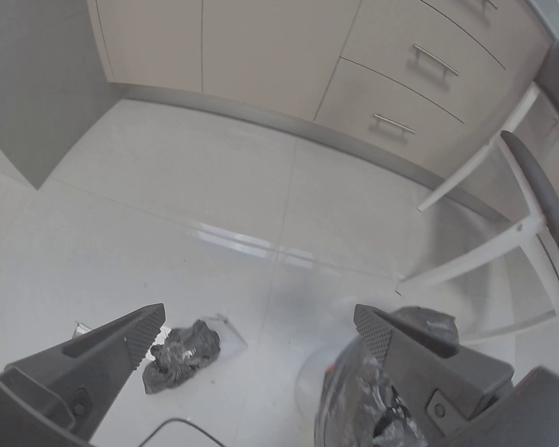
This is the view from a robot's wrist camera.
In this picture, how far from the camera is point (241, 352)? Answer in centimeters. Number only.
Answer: 38.3
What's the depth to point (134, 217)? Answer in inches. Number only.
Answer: 17.4
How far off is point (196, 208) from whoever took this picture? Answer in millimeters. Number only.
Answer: 500
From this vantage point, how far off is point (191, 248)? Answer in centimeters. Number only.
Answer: 45.3
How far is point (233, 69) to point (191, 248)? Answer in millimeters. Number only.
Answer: 513
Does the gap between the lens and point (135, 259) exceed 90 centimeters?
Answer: no
